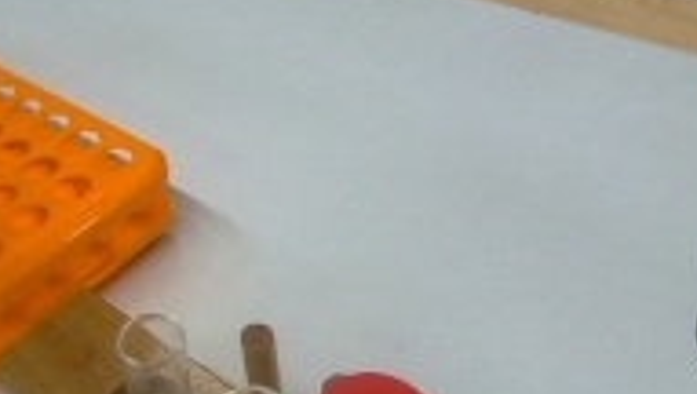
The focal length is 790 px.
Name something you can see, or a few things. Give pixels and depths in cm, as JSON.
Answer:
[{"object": "wooden rack", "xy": [82, 384], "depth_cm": 19.2}]

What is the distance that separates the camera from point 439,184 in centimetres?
37.2

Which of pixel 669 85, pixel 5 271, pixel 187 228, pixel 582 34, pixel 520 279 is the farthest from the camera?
pixel 582 34

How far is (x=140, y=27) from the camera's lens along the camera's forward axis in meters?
0.50

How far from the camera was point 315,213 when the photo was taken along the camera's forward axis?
360mm

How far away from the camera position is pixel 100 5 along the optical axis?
52.7 centimetres

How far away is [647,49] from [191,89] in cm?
24.7

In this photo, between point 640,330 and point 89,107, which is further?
point 89,107

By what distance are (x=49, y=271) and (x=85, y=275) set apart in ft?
0.08

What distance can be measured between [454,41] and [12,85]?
0.24 meters

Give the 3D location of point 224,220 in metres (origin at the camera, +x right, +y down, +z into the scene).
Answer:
(-0.057, 0.011, 0.360)

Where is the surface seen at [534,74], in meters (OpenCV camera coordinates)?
(0.096, -0.065, 0.432)

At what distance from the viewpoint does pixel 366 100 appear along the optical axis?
1.392 feet

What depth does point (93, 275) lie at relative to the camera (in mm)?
314

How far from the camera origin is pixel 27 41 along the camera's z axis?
0.49m

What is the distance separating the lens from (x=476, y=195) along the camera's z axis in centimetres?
36.5

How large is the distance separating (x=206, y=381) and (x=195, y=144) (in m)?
0.23

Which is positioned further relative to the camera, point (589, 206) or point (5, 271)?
point (589, 206)
